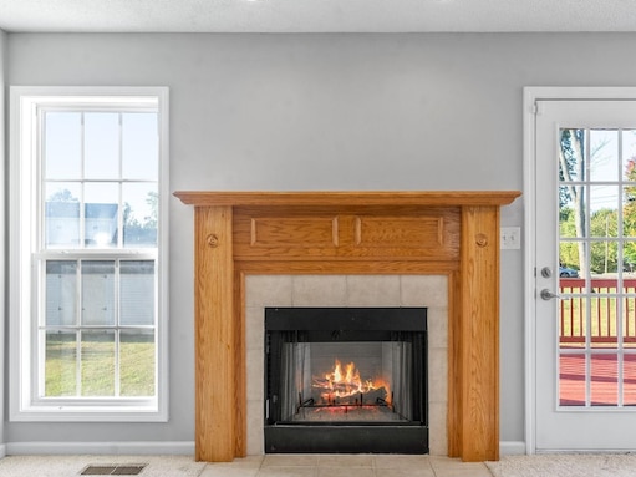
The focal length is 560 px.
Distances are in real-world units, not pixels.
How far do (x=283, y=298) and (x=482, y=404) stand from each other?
49.1 inches

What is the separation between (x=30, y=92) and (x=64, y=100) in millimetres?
178

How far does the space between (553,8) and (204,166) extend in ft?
6.80

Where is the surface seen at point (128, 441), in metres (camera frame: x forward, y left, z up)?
(3.24, 1.08, -1.17)

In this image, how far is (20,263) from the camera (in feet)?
10.8

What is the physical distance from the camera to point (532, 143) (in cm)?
314

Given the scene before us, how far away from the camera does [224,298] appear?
3070 millimetres

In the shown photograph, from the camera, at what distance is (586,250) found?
123 inches

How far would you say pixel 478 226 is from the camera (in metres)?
3.00

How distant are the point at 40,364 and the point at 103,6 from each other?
6.73 feet

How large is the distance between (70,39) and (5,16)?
325 millimetres

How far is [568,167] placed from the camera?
10.3ft

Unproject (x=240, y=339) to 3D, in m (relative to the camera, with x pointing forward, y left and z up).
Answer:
(3.16, 0.43, -0.57)

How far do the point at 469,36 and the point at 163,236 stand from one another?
6.92 ft

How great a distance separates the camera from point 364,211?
121 inches

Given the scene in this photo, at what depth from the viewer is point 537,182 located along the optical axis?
10.3 ft

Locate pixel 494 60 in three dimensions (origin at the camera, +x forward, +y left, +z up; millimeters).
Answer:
(3181, -1024, 1030)

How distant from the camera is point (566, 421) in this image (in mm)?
3099
